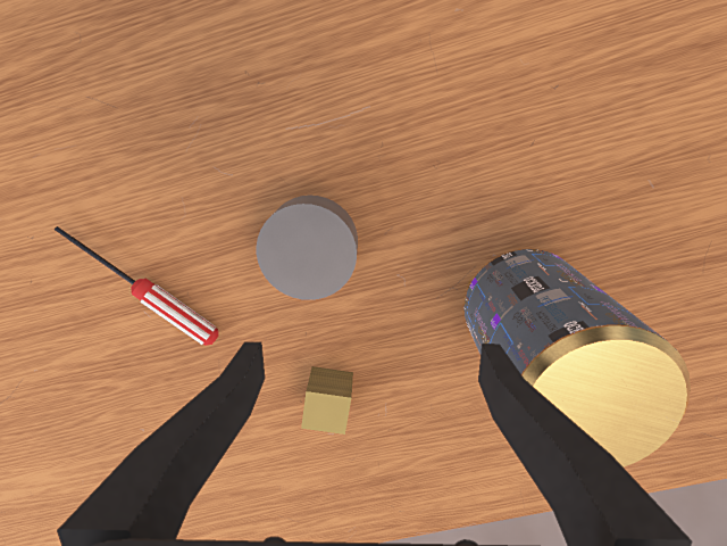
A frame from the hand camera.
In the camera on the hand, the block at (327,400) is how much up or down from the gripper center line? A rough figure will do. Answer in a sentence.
That's 9 centimeters down, gripper frame.
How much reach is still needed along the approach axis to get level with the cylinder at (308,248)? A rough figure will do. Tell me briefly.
10 centimeters ahead.
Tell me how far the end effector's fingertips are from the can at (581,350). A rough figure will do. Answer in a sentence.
The can at (581,350) is 8 centimeters away.
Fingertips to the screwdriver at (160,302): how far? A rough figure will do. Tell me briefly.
17 centimeters, roughly.
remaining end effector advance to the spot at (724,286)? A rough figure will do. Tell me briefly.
Something like 12 centimeters.
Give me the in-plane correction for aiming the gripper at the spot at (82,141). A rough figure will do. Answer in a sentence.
The offset is 17 centimeters to the left and 7 centimeters up.
